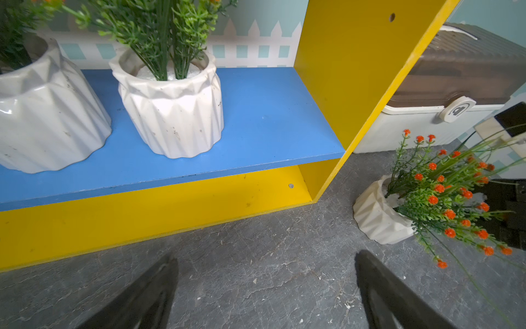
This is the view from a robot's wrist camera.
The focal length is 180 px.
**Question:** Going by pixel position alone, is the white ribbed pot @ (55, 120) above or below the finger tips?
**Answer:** The white ribbed pot @ (55, 120) appears above the finger tips in the image.

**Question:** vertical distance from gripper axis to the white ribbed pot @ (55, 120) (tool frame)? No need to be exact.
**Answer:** Looks like 47 mm up.

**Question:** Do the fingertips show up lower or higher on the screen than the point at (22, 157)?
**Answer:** In the camera image, the fingertips appear lower than the point at (22, 157).

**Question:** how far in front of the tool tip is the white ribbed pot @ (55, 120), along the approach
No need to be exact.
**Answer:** 85 mm or so.

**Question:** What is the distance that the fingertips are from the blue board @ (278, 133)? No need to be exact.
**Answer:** Something like 167 mm.

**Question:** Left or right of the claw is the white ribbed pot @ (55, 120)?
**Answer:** Looks like left.

